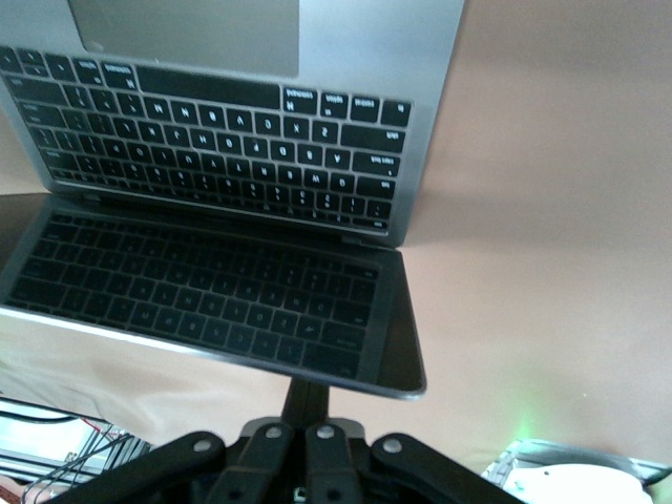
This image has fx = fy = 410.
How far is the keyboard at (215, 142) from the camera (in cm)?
29.5
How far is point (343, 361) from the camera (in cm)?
23.2
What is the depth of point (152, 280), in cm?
27.2
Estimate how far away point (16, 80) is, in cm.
27.3
